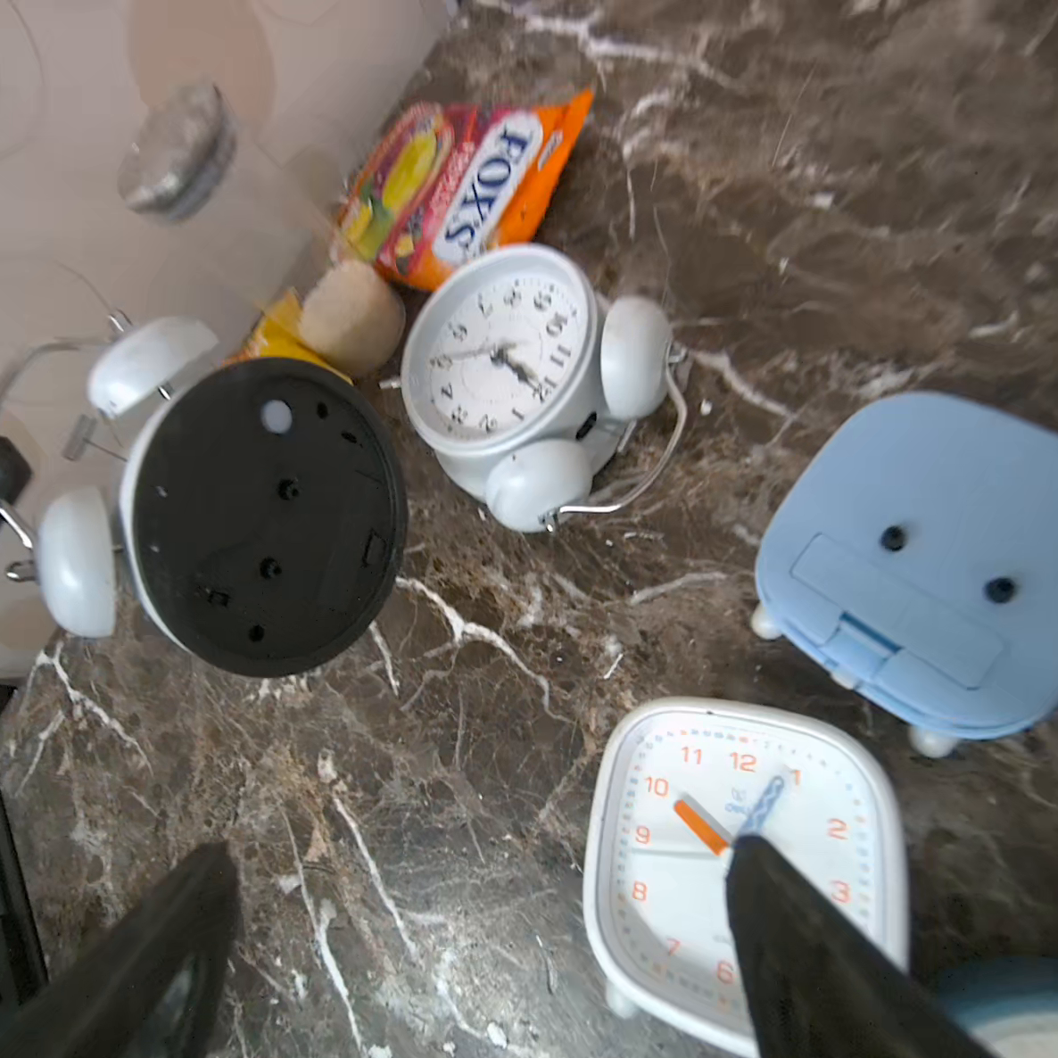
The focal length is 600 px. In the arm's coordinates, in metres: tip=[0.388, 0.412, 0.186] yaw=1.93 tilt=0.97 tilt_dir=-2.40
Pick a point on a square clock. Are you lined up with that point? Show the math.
Square clock: pixel (671, 863)
Going straight down, the gripper lands at: (668, 839)
Error right in the image: about 0.000 m
Error up in the image: about -0.006 m
Image right, in the arm's axes = (cos(yaw), sin(yaw)) = (cos(1.93), sin(1.93)) = (-0.352, 0.936)
Image up, in the arm's axes = (-sin(yaw), cos(yaw)) = (-0.936, -0.352)
Move = error right * image right + error up * image up = 0.000 * (-0.352, 0.936) + (-0.006) * (-0.936, -0.352) = (0.006, 0.002) m
Goal = tip + move = (0.388, 0.412) + (0.006, 0.002) = (0.394, 0.414) m
Distance to move = sqrt(0.006^2 + 0.002^2) = 0.006 m
Lined up (within 0.02 m)? 0.006 < 0.02, so yes
